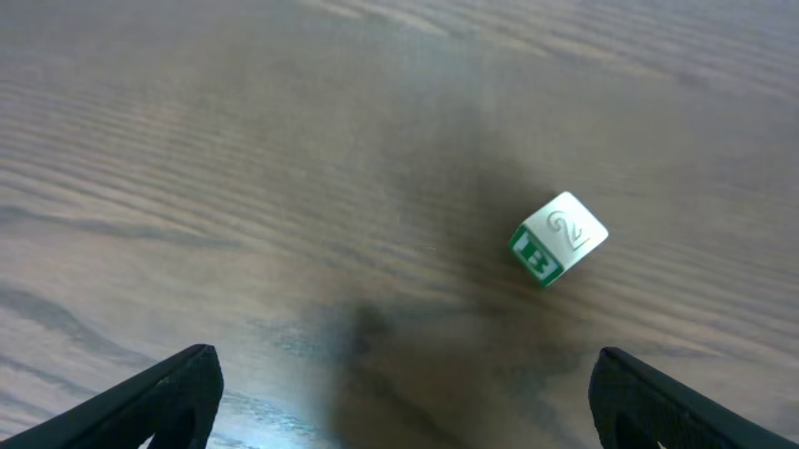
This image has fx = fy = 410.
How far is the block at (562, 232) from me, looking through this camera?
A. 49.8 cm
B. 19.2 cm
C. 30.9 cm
B.
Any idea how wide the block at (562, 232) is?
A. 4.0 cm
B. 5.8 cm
A.
